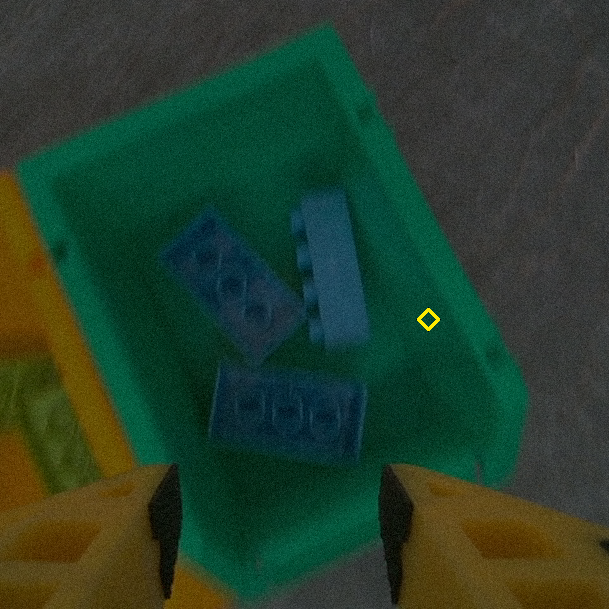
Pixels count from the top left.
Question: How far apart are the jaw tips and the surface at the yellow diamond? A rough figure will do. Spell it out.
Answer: one hundred nine millimetres

